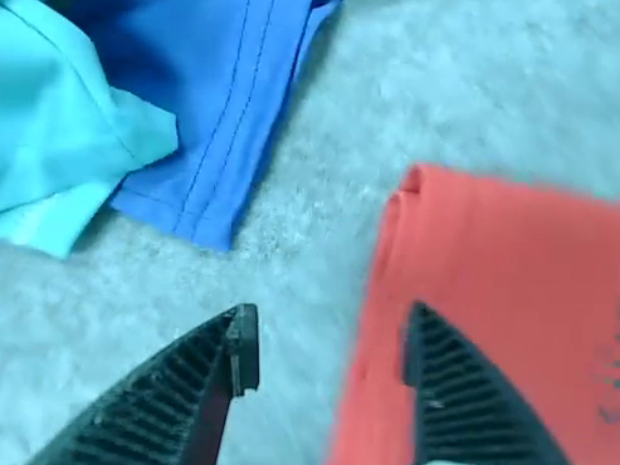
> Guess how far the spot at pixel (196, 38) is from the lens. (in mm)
176 mm
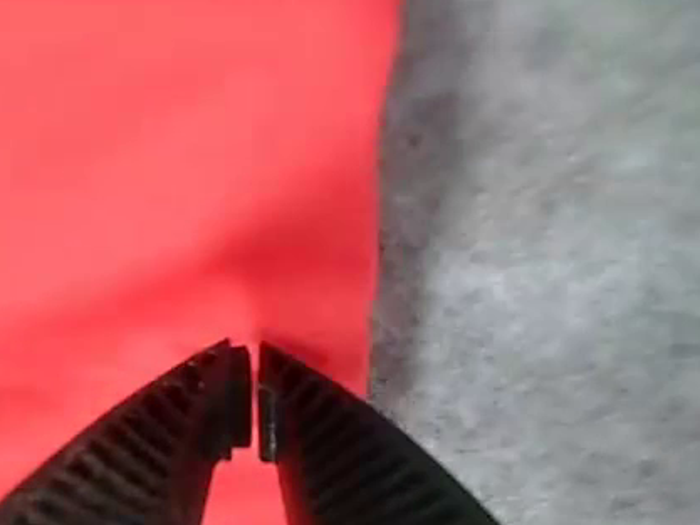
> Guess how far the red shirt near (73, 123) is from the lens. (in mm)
117 mm
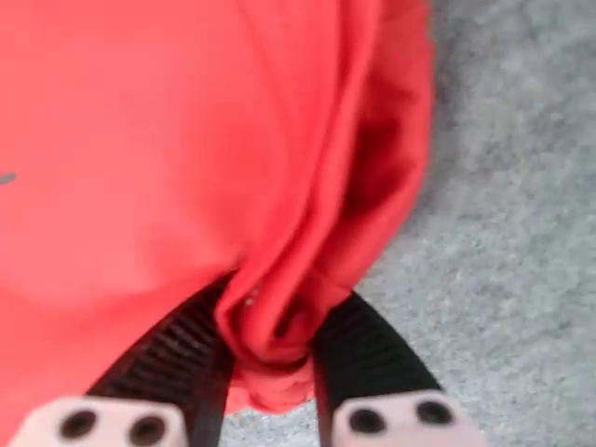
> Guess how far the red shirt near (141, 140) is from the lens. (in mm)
96 mm
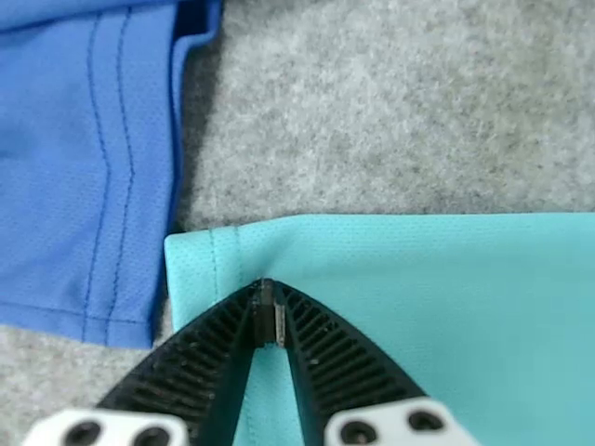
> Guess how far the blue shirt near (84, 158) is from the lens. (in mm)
111 mm
